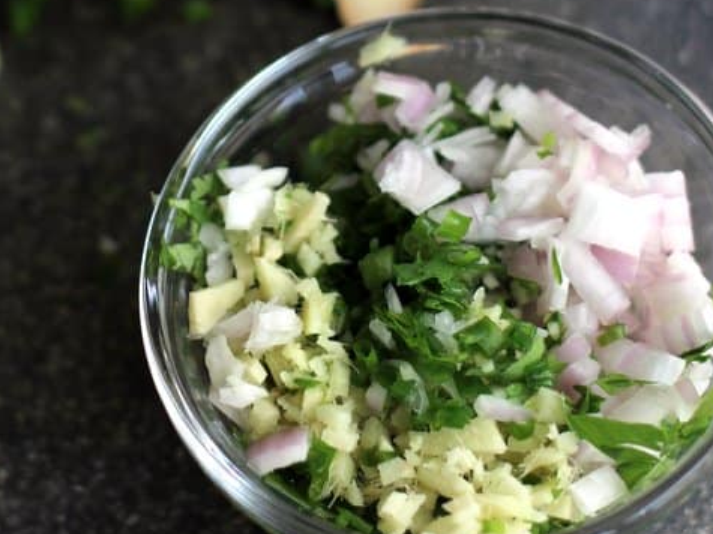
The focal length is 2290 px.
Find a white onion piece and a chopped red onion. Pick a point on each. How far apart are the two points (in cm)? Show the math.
White onion piece: at (641, 362), depth ~ 34.8 cm
Chopped red onion: at (608, 219), depth ~ 35.1 cm
Gap in the image plane ~ 2.2 cm
Depth gap = 35.1 - 34.8 = 0.3 cm
Distance = sqrt(gap in the image plane**2 + depth gap**2) = sqrt(2.2**2 + 0.3**2) = 2.2 cm
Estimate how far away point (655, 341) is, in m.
0.35
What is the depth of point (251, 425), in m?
0.35
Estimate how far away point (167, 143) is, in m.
0.42
